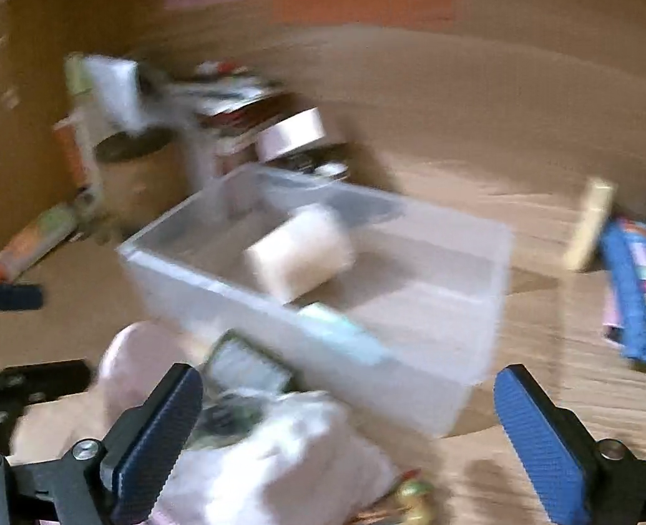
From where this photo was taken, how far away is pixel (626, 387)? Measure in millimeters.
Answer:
Estimated at 226 mm.
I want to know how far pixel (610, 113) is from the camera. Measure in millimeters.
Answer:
Maybe 286 mm.
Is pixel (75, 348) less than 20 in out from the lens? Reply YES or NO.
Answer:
YES.
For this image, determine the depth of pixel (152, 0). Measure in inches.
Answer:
The camera is 16.4 in from pixel (152, 0).
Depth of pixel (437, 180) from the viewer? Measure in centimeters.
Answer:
Depth: 41.7 cm.
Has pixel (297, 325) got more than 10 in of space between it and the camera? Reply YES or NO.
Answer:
NO.
